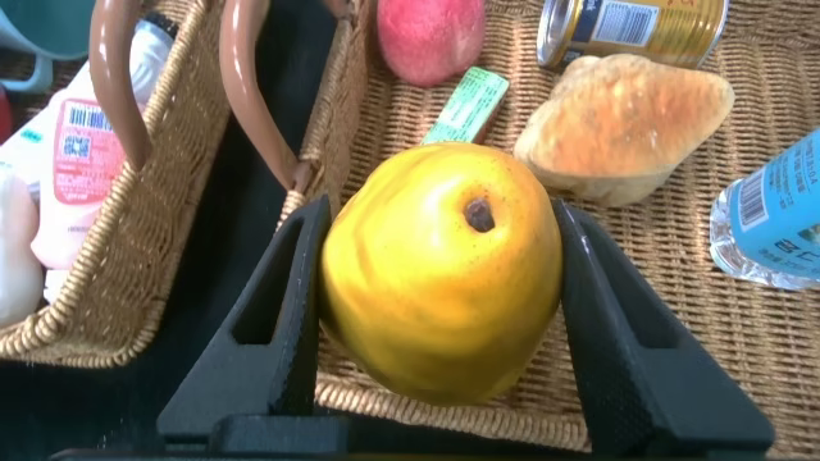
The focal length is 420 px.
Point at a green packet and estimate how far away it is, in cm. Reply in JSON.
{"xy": [468, 105], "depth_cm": 26.2}
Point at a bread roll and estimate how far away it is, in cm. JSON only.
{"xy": [628, 121], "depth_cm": 21.7}
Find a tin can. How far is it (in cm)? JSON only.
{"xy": [633, 26], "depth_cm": 24.3}
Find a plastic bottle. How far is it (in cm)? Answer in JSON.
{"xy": [775, 211], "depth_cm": 19.6}
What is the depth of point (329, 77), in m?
0.214
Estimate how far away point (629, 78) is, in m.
0.220
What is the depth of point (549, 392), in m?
0.217
